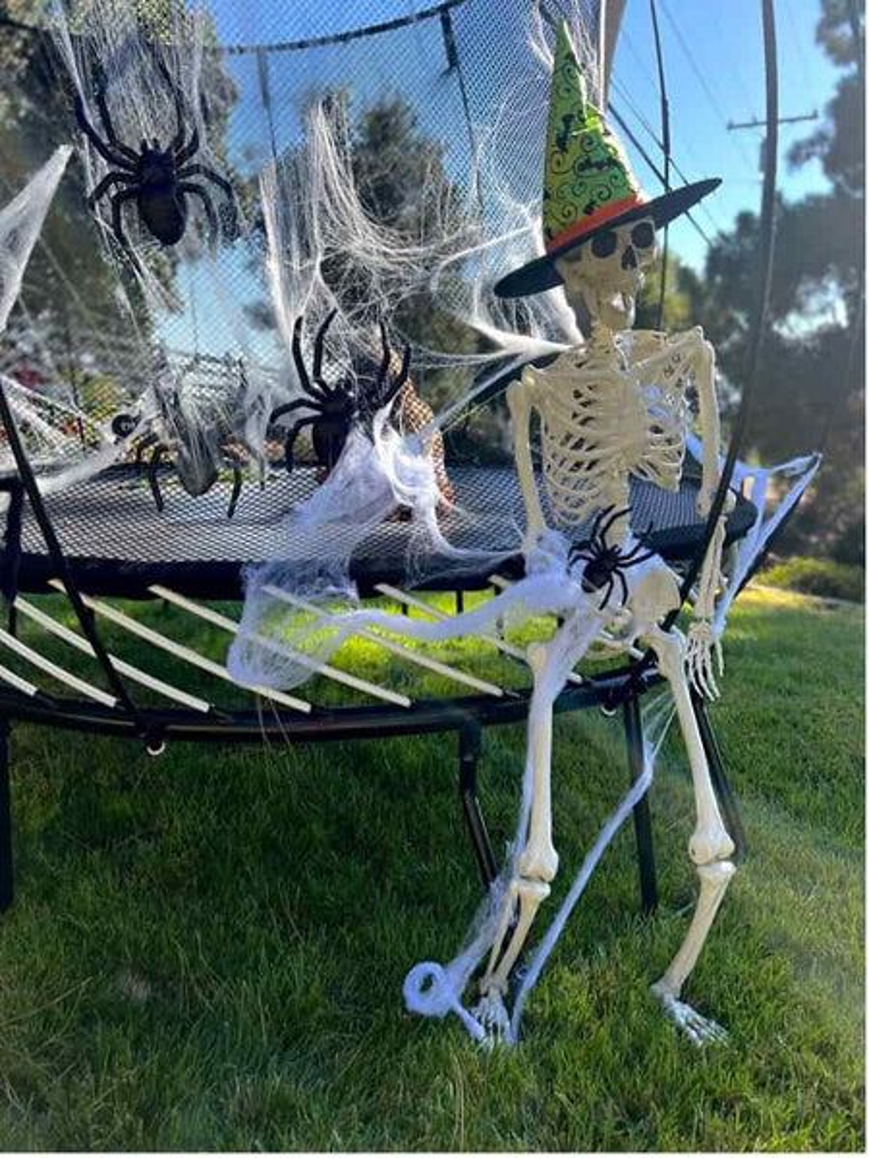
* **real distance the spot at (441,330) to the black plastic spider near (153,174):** 1.18 m
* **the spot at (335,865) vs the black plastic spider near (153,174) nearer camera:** the black plastic spider near (153,174)
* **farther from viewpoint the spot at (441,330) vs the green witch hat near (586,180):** the spot at (441,330)
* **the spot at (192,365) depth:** 3.25 m
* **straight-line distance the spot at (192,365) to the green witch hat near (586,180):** 1.04 m
